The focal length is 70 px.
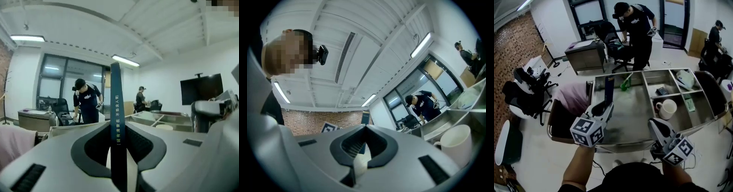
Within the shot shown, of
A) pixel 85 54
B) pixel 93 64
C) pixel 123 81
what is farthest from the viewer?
pixel 123 81

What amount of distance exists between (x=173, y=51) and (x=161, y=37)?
4.141 feet

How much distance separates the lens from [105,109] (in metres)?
3.480

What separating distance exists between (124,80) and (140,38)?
230.7 centimetres

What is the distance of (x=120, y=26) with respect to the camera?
4.080 feet

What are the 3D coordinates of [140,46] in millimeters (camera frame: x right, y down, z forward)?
(803, -1845, 2179)

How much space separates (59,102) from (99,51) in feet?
8.083

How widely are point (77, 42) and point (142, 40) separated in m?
2.280

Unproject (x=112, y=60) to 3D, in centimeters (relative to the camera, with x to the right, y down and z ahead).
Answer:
(-32.5, -178.5, 320.4)

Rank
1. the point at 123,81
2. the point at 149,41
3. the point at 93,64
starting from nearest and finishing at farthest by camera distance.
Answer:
the point at 149,41, the point at 93,64, the point at 123,81

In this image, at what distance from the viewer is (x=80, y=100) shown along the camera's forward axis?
133.3cm

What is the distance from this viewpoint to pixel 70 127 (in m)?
0.285

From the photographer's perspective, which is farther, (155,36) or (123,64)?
(123,64)

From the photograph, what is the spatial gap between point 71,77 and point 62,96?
2.892ft

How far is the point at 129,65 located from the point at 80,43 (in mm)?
2785

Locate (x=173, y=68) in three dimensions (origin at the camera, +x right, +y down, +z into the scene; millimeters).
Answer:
(2421, -1163, 2558)

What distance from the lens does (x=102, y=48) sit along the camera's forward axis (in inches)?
93.00

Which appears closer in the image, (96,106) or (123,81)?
(96,106)

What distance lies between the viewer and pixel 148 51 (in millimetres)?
2452

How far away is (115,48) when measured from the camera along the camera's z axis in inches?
93.59

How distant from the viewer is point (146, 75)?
3.628 metres

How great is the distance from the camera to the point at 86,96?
52.71 inches

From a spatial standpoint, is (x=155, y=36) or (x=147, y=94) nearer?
(x=155, y=36)
